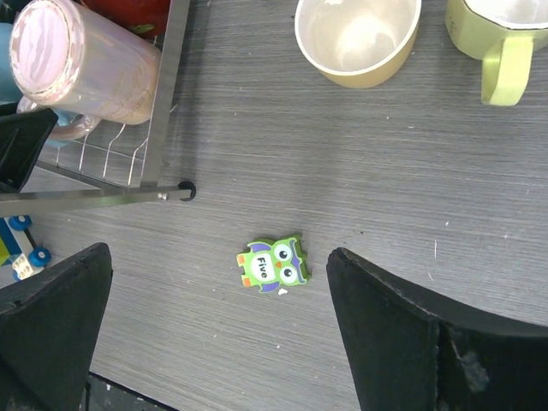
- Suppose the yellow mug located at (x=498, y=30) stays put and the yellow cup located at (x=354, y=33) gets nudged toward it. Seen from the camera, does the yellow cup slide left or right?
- right
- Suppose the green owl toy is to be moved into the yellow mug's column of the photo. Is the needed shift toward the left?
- no
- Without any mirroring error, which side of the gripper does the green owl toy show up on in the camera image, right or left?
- right
